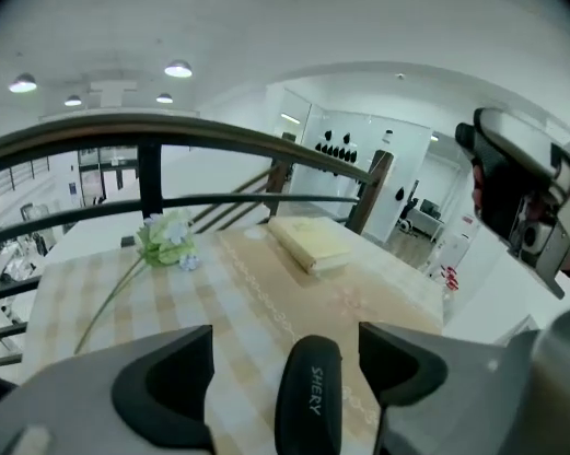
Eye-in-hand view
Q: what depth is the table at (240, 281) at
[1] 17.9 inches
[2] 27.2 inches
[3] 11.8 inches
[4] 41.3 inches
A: 3
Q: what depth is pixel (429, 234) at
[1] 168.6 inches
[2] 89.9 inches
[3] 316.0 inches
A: 1
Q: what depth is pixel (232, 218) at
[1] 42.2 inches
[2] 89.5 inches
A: 2
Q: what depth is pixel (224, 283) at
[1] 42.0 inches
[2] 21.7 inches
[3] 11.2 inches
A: 3
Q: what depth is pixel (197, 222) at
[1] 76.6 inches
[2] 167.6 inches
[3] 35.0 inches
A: 1
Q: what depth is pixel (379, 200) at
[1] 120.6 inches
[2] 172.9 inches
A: 1
